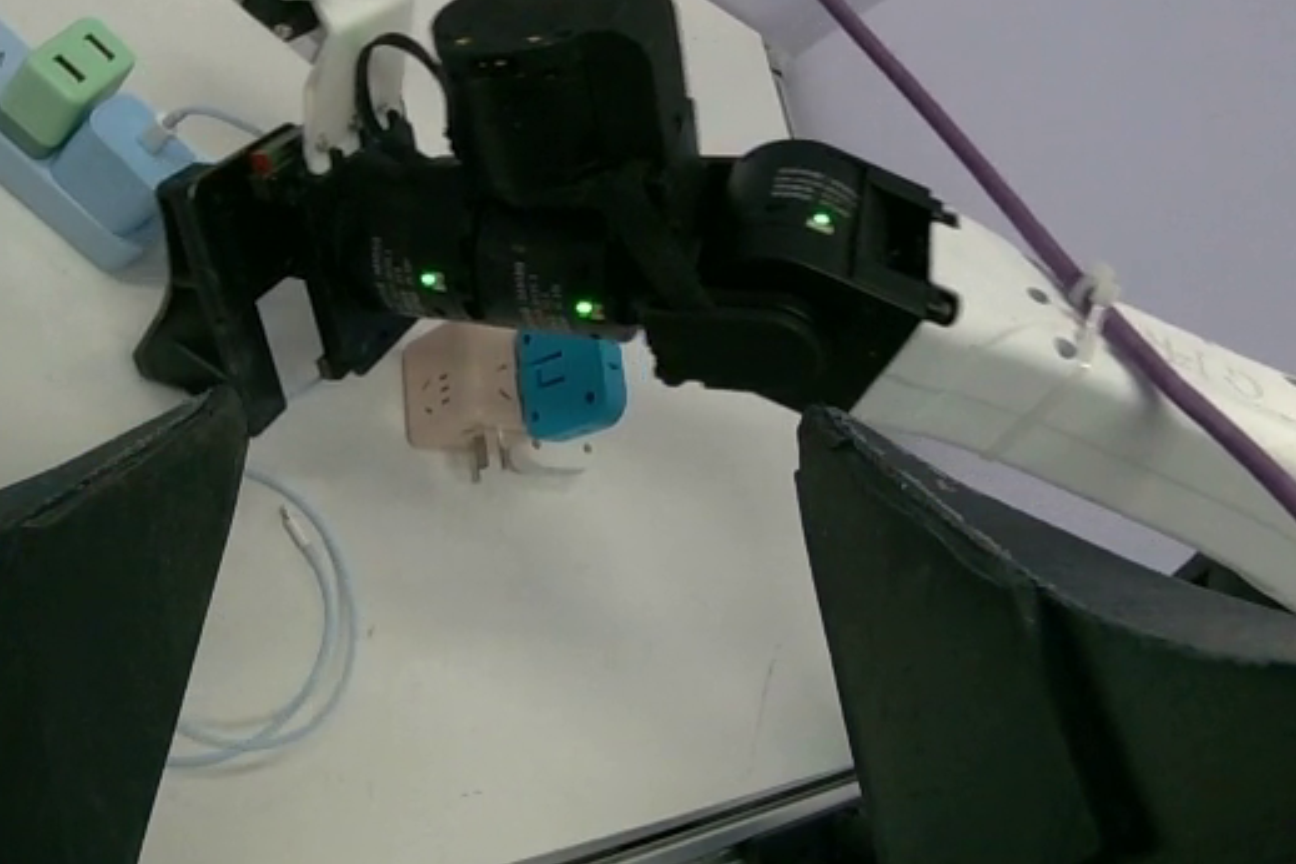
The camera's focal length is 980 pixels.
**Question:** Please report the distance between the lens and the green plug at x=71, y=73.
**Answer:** Approximately 0.37 metres.

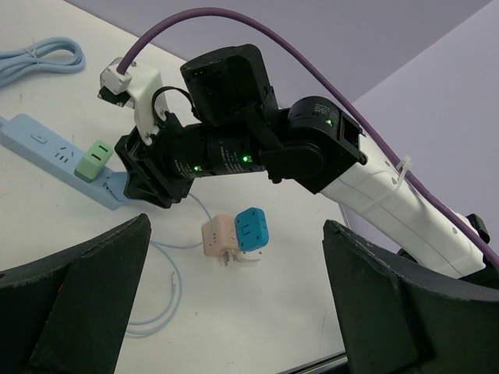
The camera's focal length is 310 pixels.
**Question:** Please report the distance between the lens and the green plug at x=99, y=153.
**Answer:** Approximately 0.40 metres.

